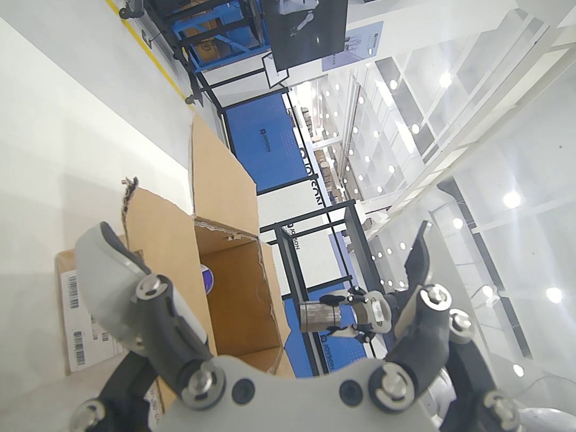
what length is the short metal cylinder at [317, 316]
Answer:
~71 mm
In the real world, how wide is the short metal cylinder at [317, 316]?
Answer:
~47 mm
